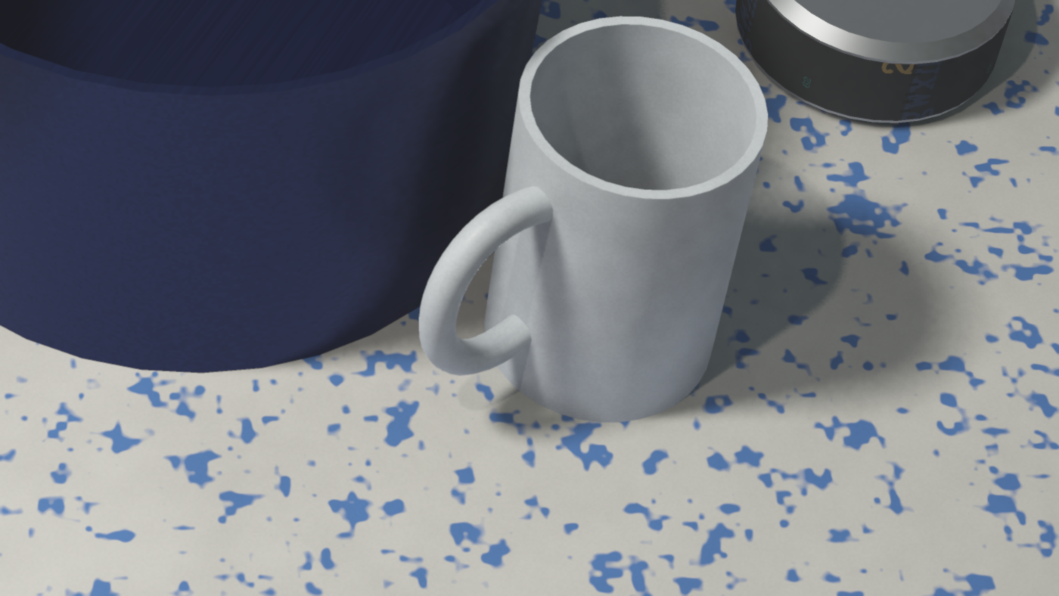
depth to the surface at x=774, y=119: 34.7 inches
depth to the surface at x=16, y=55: 27.8 inches
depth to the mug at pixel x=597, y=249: 29.3 inches
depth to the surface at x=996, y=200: 34.3 inches
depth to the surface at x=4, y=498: 29.9 inches
